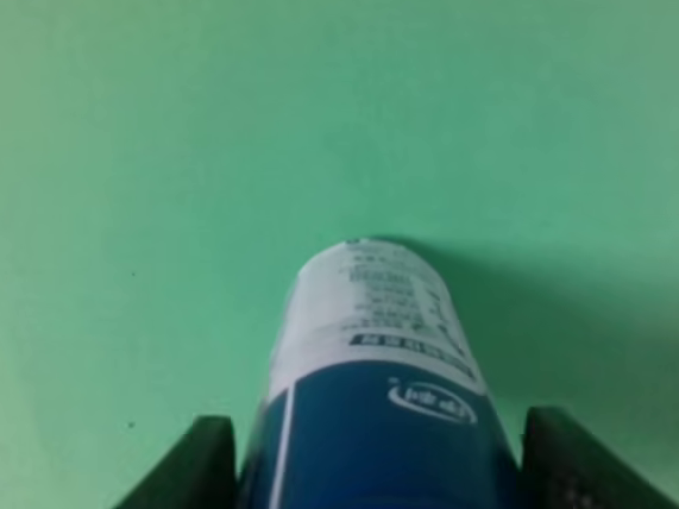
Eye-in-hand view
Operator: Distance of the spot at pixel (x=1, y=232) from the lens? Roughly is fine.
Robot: about 22 cm
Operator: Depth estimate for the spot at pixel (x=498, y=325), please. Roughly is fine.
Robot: about 22 cm
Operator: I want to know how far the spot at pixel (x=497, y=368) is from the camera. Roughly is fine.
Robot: about 22 cm
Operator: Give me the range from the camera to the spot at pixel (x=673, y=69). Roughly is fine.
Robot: about 20 cm
